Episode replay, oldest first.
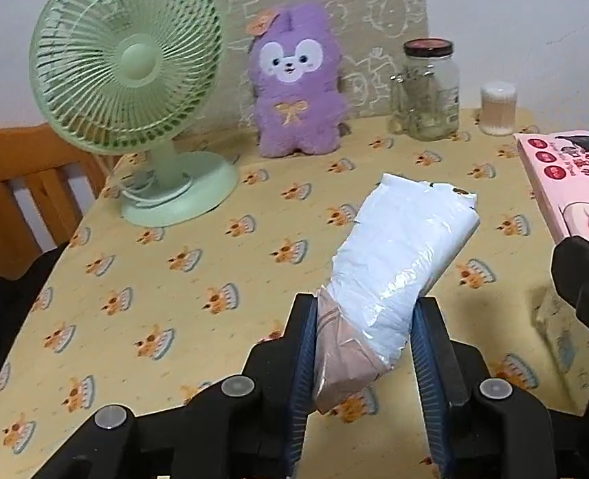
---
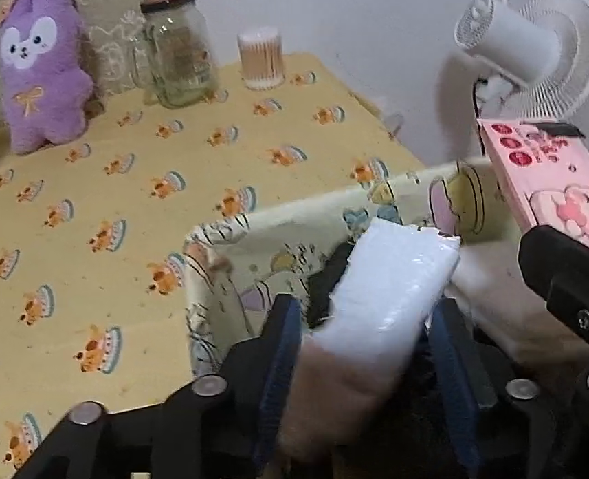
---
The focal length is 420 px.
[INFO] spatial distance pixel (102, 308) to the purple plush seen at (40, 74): 13 inches
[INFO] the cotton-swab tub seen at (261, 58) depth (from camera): 19 inches
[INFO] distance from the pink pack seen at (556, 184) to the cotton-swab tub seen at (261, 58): 18 inches
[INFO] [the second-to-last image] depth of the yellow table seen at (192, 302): 16 inches
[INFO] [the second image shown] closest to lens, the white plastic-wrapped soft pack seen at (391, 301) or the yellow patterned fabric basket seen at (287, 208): The white plastic-wrapped soft pack
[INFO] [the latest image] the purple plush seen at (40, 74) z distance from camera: 17 inches
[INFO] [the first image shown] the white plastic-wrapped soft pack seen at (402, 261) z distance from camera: 5 inches
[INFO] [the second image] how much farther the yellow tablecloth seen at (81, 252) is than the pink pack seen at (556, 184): 8 inches
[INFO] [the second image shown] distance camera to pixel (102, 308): 11 inches
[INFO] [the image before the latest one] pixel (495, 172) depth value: 19 inches
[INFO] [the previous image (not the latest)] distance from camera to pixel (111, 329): 15 inches
